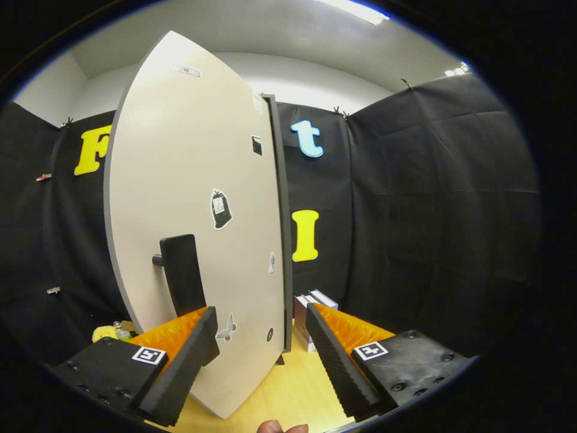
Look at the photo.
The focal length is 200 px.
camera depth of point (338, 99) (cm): 113.9
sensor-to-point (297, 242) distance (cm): 98.3
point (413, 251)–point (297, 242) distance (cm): 59.5
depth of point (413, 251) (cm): 80.0
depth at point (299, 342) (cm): 60.3
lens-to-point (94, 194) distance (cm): 53.7
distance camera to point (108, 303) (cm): 52.1
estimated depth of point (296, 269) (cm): 98.0
